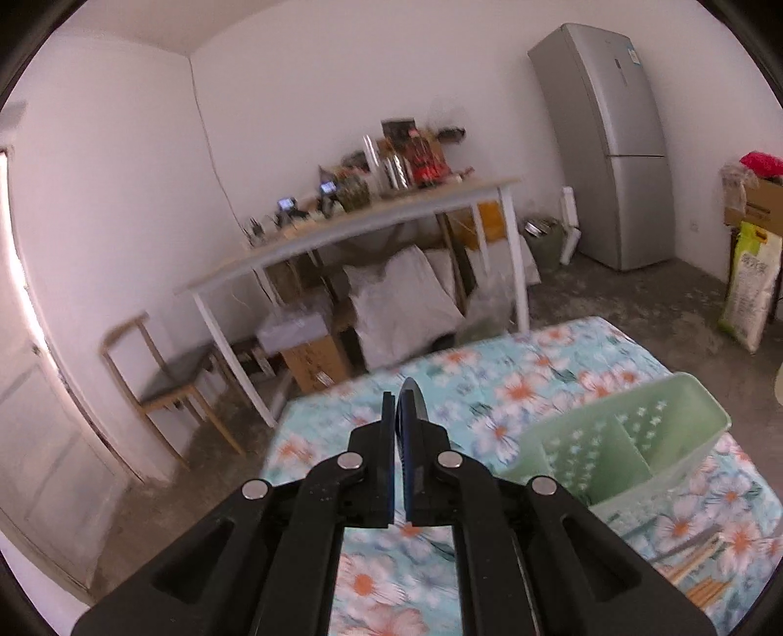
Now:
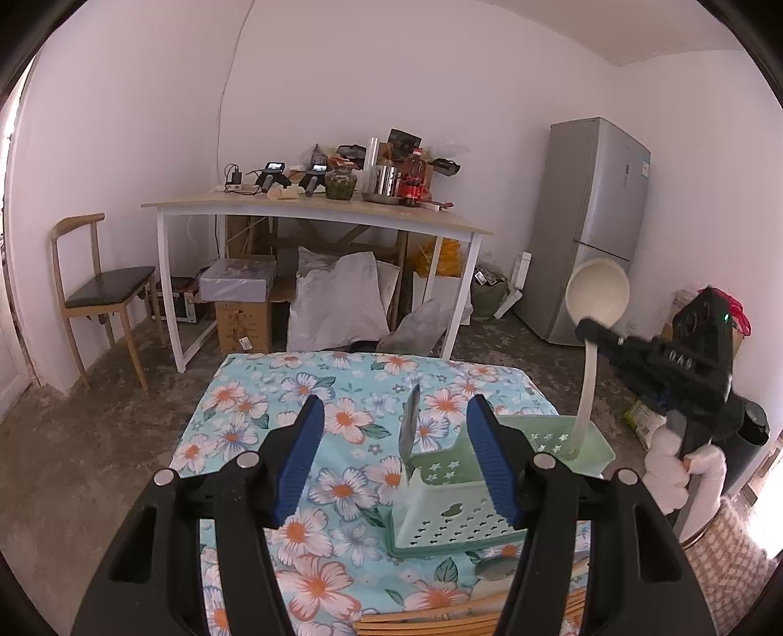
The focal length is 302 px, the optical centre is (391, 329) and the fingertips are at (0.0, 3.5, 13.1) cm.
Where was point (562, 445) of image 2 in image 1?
[661, 415]
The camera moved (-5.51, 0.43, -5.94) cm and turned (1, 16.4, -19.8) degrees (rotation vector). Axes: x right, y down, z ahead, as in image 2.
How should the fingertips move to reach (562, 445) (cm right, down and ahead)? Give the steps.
In image 1: (661, 415)
Lens distortion: too large to triangulate
Depth by eye ≈ 24.3 cm
Right of the camera ≈ 16.6 cm
Down from the camera ≈ 11.3 cm
Offset = (right, down, depth) − fingertips = (16.6, 11.3, 24.3) − (0.0, 3.5, 13.1) = (16.6, 7.8, 11.2) cm
Between the fingers? no
